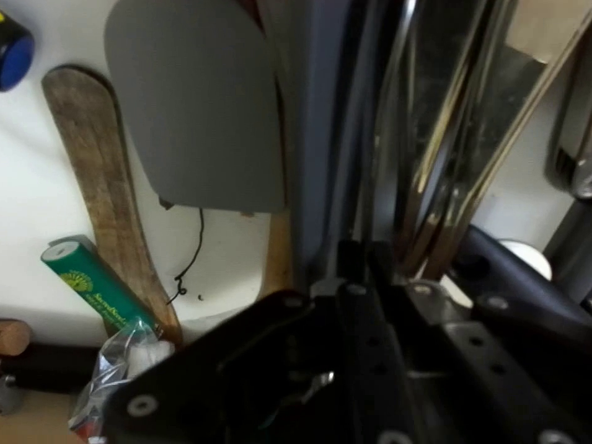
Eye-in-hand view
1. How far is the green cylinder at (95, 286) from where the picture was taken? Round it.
9 in
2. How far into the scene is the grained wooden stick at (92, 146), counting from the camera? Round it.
7 in
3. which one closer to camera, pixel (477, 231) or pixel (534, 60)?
Pixel (534, 60)
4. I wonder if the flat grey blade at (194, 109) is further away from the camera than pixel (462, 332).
Yes
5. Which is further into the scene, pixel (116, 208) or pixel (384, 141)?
Pixel (116, 208)
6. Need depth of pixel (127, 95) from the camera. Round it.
6 in
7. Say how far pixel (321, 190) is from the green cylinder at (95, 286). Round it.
6 in
